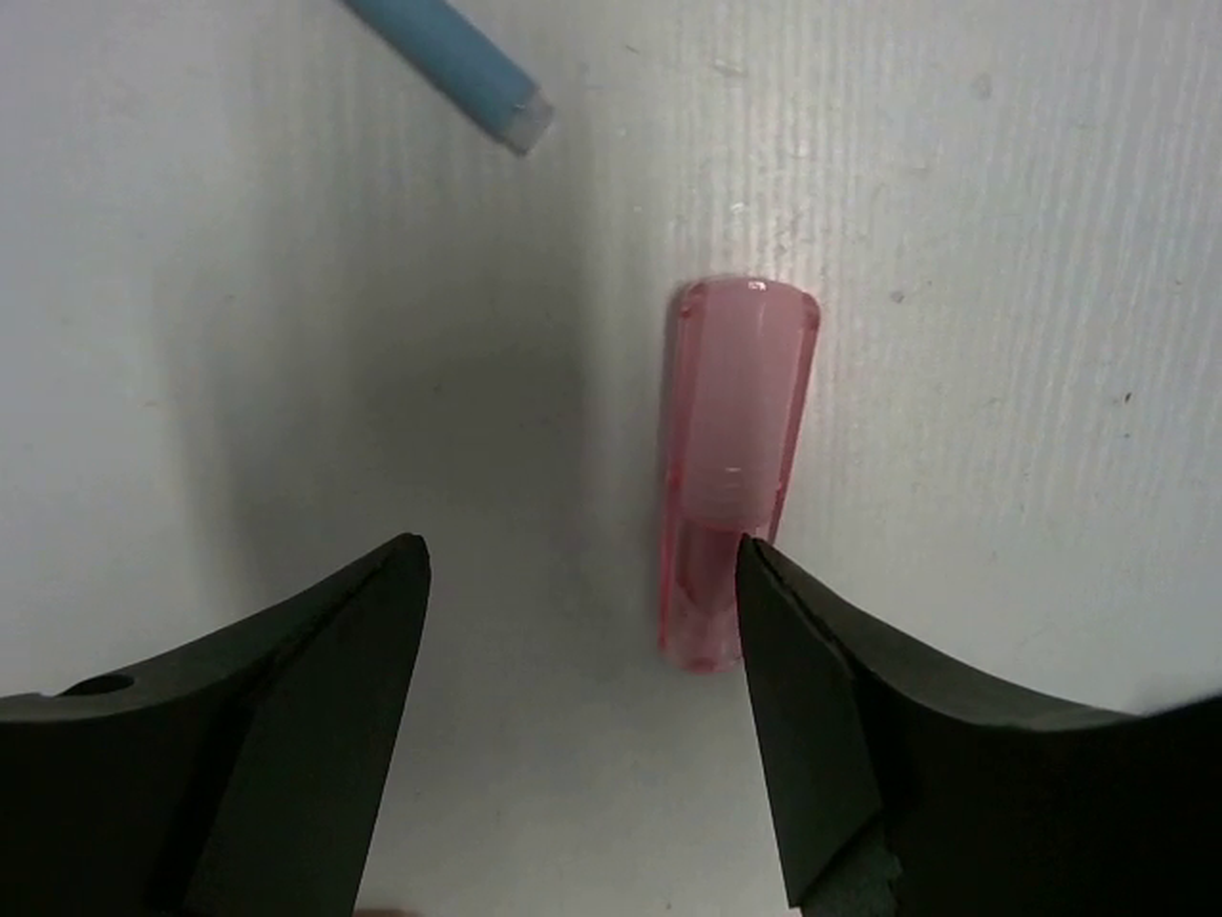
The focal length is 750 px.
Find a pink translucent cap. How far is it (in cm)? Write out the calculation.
Location: (734, 469)
Endpoints: (685, 667), (750, 277)
Apparent size = sqrt((750 - 685)^2 + (667 - 277)^2) = 395 px
Physical size: about 8.5 cm
Distance = focal length * physical size / apparent size = 750 * 8.5 / 395 = 16.1 cm
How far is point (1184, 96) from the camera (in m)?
0.138
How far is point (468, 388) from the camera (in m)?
0.156
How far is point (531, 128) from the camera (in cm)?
14.0
